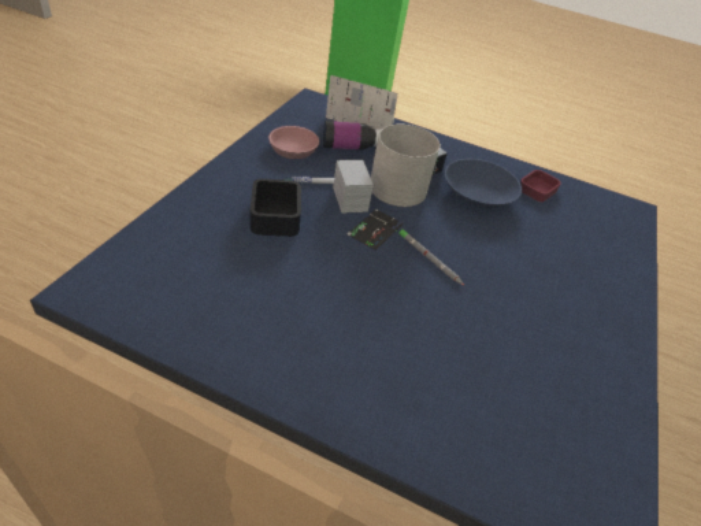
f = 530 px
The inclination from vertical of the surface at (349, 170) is 89 degrees.
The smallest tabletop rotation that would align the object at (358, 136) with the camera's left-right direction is 6 degrees.
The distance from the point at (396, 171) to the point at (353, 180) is 71 mm.
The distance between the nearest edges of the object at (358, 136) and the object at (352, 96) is 46 mm.
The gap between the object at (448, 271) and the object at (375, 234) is 8 mm.
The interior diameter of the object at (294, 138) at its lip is 84 mm.
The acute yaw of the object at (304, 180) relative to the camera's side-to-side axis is 8 degrees.
